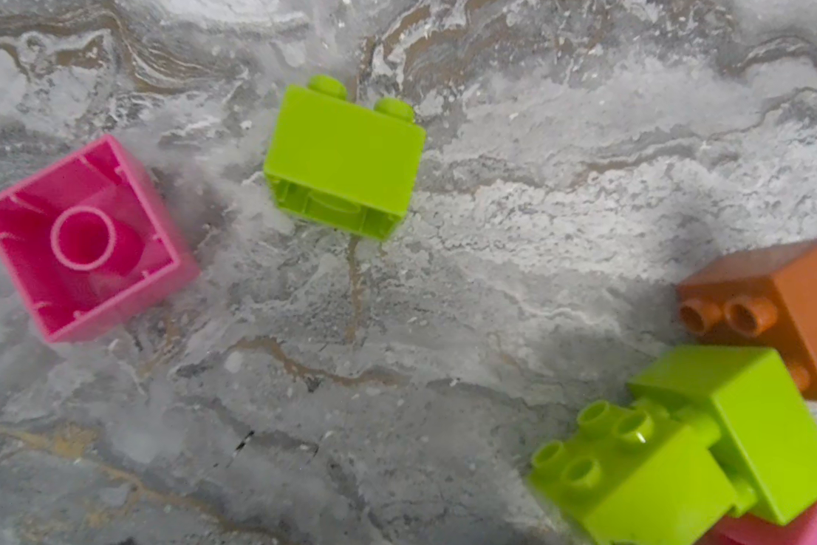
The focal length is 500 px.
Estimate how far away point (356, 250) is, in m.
0.136
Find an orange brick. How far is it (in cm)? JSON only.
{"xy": [778, 296], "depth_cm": 11.3}
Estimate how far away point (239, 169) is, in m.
0.135
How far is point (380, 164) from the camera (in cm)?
10.6
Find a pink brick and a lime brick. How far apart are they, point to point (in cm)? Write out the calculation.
Pink brick: pixel (83, 235), depth: about 11.2 cm
Lime brick: pixel (345, 151), depth: about 10.6 cm
Difference in the image plane: about 6.1 cm
Depth difference = 11.2 - 10.6 = 0.6 cm
Total distance = sqrt(difference in the image plane^2 + depth difference^2) = sqrt(6.1^2 + 0.6^2) = 6.1 cm
